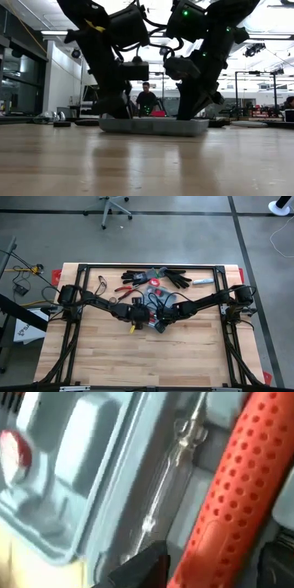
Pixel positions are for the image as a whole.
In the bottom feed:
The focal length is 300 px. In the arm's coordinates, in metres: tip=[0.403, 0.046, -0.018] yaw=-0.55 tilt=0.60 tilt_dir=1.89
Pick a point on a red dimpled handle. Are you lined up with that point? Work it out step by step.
Red dimpled handle: pixel (248, 491)
Going straight down, the gripper lands at: (218, 554)
Gap right in the picture ≈ 0.016 m
Gap up in the picture ≈ 0.022 m
Picture right, in the arm's axes = (cos(yaw), sin(yaw)) = (cos(-0.55), sin(-0.55)) = (0.853, -0.523)
Picture up, in the arm's axes = (-sin(yaw), cos(yaw)) = (0.523, 0.853)
Move = gap right · picture right + gap up · picture up = 0.016 · (0.853, -0.523) + 0.022 · (0.523, 0.853) = (0.025, 0.010) m
New position = tip + move = (0.403, 0.046) + (0.025, 0.010) = (0.428, 0.056) m
Length of the move = √(0.025² + 0.010²) = 0.027 m
Lined up (within 0.02 m)? 0.027 ≥ 0.02, so no
